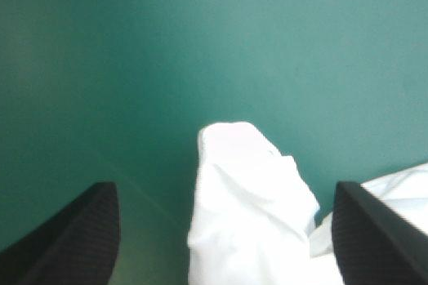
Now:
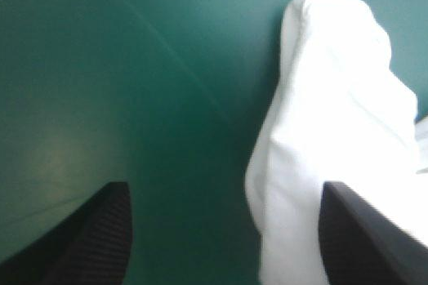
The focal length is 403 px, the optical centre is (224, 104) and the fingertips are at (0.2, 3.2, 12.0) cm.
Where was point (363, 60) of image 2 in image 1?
[257, 170]
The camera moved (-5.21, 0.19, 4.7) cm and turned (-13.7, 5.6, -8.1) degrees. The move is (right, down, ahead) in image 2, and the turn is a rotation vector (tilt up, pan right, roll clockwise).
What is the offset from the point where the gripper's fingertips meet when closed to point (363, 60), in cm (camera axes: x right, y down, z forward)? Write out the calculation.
In image 1: (257, 170)
Lens distortion: small
Corrected for the turn = (257, 170) rotated by (13.7, -5.6, 8.1) degrees = (215, 74)
Parallax in x = 215 - 363 = -148 px
Pixels from centre = 215 - 224 = -9 px
Depth = (focal length · move right - pixels from centre · move ahead) / parallax = (403 · (-5.21) - (-9) · 4.7) / (-148) = (-2099.63 - (-42.3)) / (-148) = -2057.33 / (-148) = 13.9 cm
Right of the camera = (x - centre x) · depth / focal length = (363 - 224) · 13.9 / 403 = 4.8 cm
Down from the camera = (y - centre y) · depth / focal length = (60 - 104) · 13.9 / 403 = -1.5 cm
From the fingertips = (right, down, depth) - fingertips = (4.8, -1.5, 13.9) - (0.2, 3.2, 12.0) = (4.6, -4.7, 1.9) cm
Is that point where the fingertips would close? no
